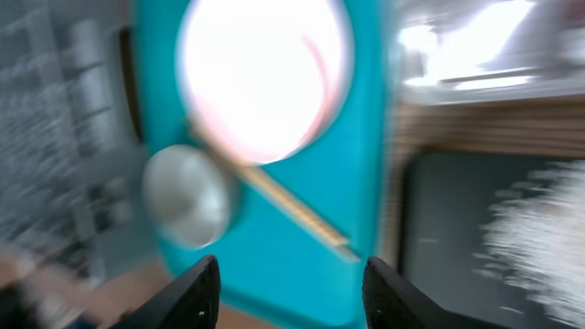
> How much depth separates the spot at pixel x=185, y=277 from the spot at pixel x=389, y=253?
approx. 8.2 inches
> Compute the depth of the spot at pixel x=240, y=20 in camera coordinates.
approx. 11.5 inches
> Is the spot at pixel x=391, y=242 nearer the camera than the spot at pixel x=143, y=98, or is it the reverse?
the spot at pixel x=391, y=242
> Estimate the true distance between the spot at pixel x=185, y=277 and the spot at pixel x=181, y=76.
approx. 12.6 inches
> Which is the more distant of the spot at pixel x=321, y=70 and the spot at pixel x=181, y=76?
the spot at pixel x=181, y=76
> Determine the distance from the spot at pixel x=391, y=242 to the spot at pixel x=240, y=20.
approx. 10.3 inches
